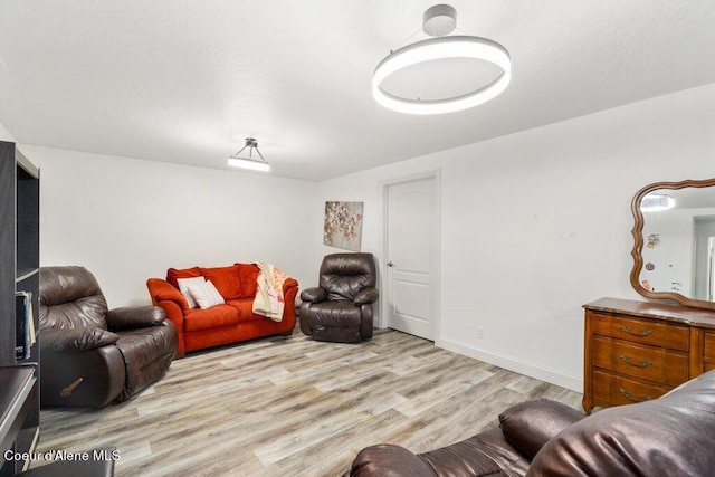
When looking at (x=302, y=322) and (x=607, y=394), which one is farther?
(x=302, y=322)

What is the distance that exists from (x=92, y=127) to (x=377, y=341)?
378 centimetres

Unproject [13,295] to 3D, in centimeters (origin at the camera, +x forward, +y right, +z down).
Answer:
(133, -149, 25)

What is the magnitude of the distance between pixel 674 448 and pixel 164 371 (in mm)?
3487

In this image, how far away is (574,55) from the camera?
174 centimetres

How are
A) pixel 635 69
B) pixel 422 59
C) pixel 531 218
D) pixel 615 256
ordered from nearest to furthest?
pixel 422 59
pixel 635 69
pixel 615 256
pixel 531 218

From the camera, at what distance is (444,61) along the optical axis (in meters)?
1.78

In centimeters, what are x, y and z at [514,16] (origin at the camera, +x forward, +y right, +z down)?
(144, 74, -104)

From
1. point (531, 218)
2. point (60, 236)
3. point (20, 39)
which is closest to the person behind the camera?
point (20, 39)

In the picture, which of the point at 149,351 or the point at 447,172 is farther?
the point at 447,172

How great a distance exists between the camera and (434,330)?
12.7ft

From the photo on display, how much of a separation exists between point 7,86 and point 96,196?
1897 mm

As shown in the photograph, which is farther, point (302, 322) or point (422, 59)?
point (302, 322)

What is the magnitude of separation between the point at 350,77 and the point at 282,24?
0.59m

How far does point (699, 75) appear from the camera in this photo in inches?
77.0

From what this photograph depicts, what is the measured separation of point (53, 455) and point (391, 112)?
321cm

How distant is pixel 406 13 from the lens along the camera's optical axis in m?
1.42

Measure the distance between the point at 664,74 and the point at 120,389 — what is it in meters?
4.37

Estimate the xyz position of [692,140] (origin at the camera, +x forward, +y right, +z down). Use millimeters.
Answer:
(2152, 2348, -690)

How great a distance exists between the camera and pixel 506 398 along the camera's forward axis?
2525 millimetres

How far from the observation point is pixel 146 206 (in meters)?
4.05

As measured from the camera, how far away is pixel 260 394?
2.57 meters

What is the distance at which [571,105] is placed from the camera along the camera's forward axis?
241cm
